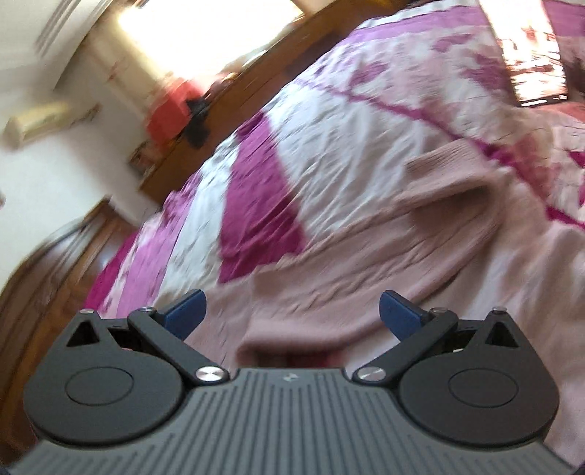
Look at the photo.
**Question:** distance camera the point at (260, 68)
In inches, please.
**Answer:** Approx. 77.9in.

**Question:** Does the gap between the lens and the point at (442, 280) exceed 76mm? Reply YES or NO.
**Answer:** YES.

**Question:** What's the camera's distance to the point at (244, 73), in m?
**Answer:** Approx. 1.998m.

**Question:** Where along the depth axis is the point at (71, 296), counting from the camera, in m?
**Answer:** Approx. 1.123m.

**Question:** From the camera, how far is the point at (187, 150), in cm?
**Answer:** Approx. 225.5cm.

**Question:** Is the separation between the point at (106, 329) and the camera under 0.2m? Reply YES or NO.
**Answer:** YES.

